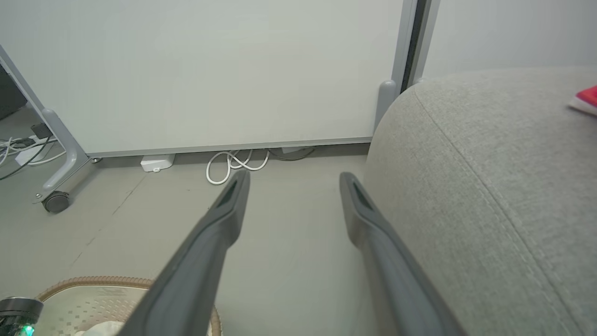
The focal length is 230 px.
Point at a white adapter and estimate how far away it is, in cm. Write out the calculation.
Position in the image: (157, 163)
Endpoints: (141, 164), (172, 162)
Size in the image = √((172 − 141)² + (164 − 162)²) = 31 px
True size ≈ 9.9 cm
Distance from the camera = focal length × true size ÷ size in the image = 230 × 9.9 ÷ 31 = 73.5 cm
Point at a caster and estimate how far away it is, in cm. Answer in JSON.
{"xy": [56, 201], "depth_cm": 62.6}
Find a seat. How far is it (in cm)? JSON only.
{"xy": [489, 164], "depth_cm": 16.0}
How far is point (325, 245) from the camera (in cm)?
50.1
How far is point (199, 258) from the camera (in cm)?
6.6
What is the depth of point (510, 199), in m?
0.136
